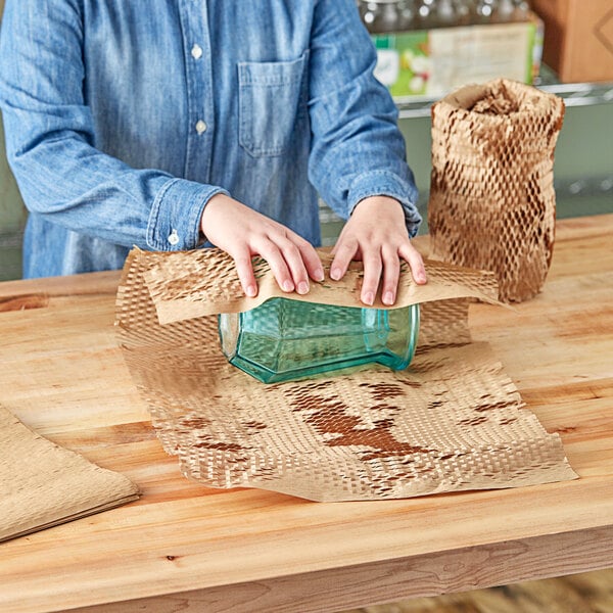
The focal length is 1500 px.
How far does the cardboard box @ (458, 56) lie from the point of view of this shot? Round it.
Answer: 224 centimetres
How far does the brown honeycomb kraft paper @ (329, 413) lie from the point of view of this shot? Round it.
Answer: 126 centimetres
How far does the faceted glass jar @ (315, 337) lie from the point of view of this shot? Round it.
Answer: 130 centimetres
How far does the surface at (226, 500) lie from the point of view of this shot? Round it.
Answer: 117 centimetres
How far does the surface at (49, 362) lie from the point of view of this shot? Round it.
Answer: 136 centimetres
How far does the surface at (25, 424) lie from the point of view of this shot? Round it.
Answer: 126 centimetres
